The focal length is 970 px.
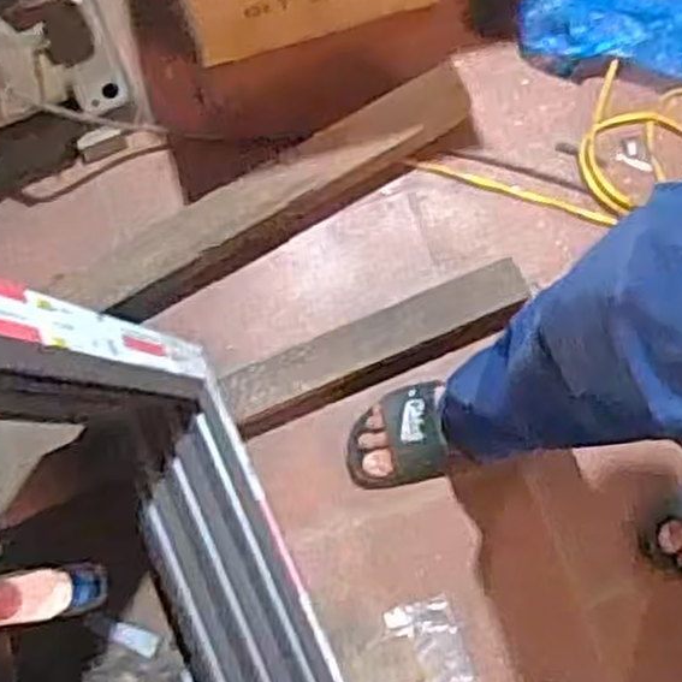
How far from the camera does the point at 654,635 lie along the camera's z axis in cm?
121.9

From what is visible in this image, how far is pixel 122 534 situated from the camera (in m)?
1.277

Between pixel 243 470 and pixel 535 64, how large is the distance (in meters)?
0.702

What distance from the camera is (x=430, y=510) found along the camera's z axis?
4.158ft

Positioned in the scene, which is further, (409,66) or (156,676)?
(409,66)

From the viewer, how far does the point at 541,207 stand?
1348mm

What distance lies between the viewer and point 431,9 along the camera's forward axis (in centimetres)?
140.7

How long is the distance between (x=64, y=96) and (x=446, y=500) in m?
0.725

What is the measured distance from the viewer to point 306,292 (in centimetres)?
134.0

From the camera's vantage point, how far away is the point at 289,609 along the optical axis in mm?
1147

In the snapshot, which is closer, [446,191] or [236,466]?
[236,466]

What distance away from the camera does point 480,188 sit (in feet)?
4.435

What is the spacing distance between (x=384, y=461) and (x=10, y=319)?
637 mm

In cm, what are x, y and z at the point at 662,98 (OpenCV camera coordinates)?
(45.6, -34.6, 135.0)

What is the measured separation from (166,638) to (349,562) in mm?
246

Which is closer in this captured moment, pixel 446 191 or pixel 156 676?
pixel 156 676

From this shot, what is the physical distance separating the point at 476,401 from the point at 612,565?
1.046 feet

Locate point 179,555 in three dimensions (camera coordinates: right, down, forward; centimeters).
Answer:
(-18.6, 24.4, 113.5)

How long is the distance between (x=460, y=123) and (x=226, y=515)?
2.026ft

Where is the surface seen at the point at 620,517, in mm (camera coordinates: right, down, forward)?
(350, 219, 1239)

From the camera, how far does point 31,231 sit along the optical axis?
4.525ft
